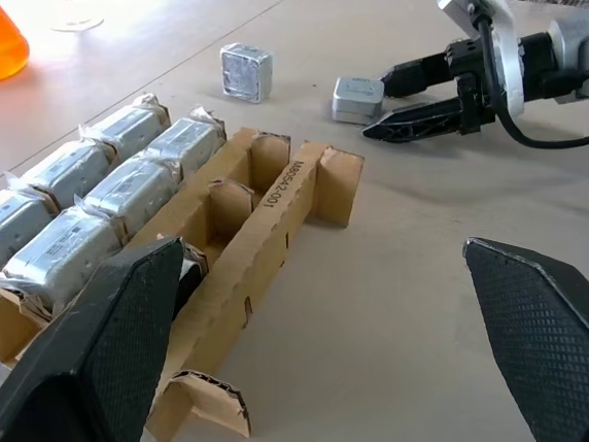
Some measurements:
Please tell me the depth of the spot at pixel column 490, row 284 as seen from the camera. I need it in centimetres. Number only. 9
Give the 3D distance separating the spot at pixel column 58, row 117 and the spot at pixel column 490, row 284. I need it in centimetres. Number only. 36
How much larger is the depth of the spot at pixel column 58, row 117 than that of the spot at pixel column 351, row 214, in centimetres? Number only. 8
I need to know if the spot at pixel column 235, row 34 is closer than 60 cm to the camera. (yes/no) Yes
